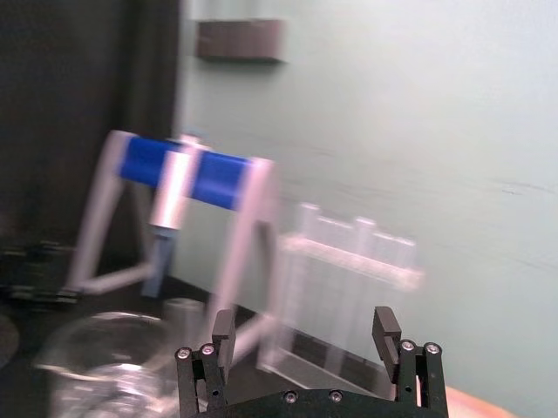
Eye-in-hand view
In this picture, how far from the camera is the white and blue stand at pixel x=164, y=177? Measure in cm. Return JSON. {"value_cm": 50.5}
